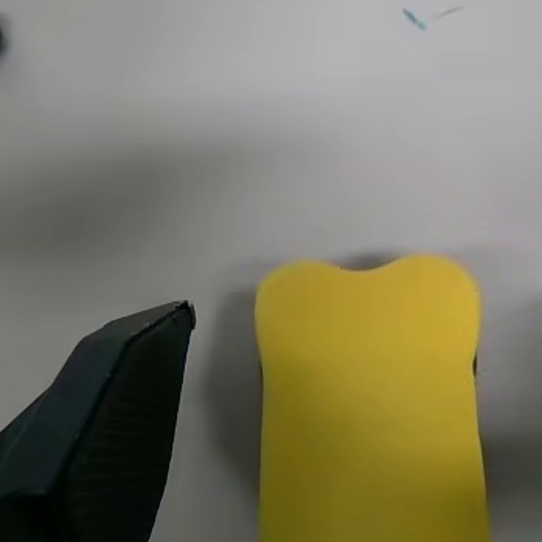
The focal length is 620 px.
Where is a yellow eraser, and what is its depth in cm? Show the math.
Location: (373, 437)
Endpoints: (260, 447), (482, 447)
Size in pixels = 482 - 260 = 222 px
Real size ~ 3.1 cm
Distance = focal length * real size / size in pixels = 620 * 3.1 / 222 = 8.7 cm
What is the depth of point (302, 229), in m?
0.115
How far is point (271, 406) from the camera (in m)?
0.089
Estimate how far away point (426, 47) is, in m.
0.126
